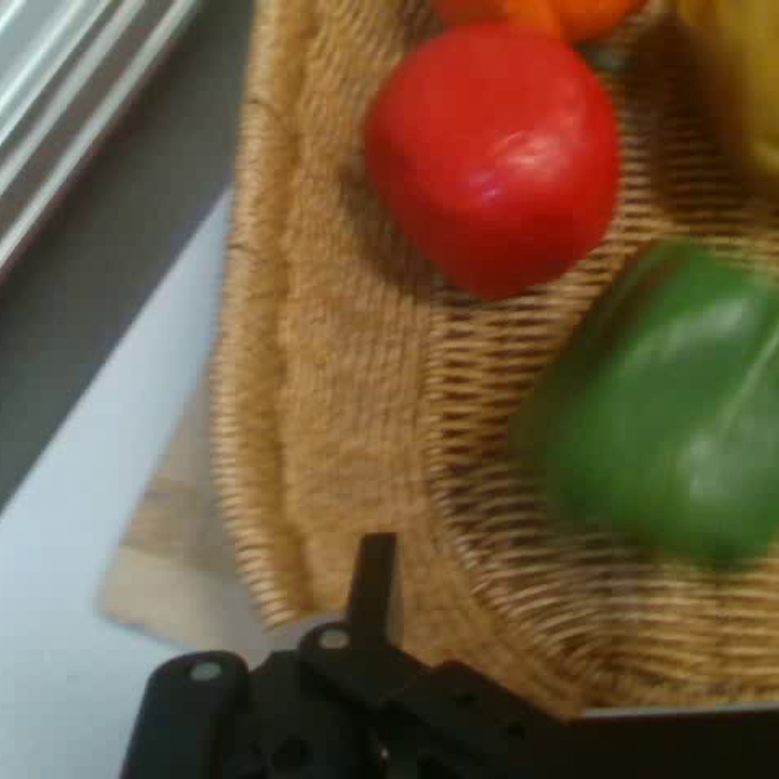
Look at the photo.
If this image were rotated a full 360 degrees, on which side of the red pepper at (494, 150) would the green bell pepper at (693, 400) be, right or left? Answer: Right
If the arm must grab whichever item is horizontally nearer the left edge of the image, which does it take, the red pepper at (494, 150) or the green bell pepper at (693, 400)? Answer: The red pepper
If the items were listed from top to bottom as they appear in the image, would the red pepper at (494, 150) come before the green bell pepper at (693, 400)? Answer: Yes
